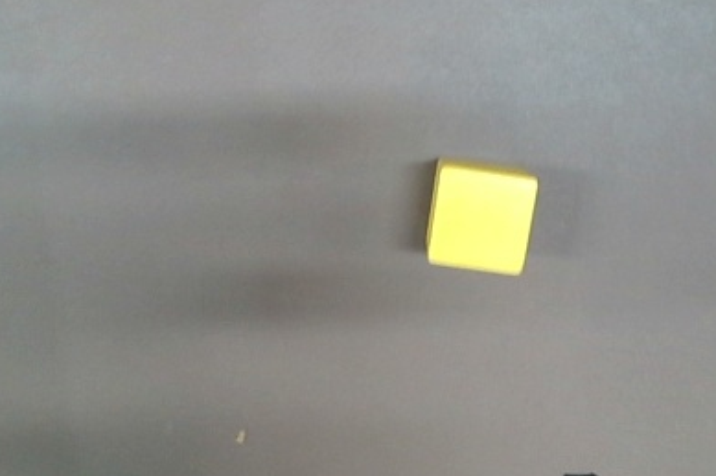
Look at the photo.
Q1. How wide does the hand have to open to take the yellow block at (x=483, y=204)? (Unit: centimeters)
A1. 5.0 centimetres.

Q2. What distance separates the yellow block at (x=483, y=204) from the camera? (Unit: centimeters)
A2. 35.9 centimetres.

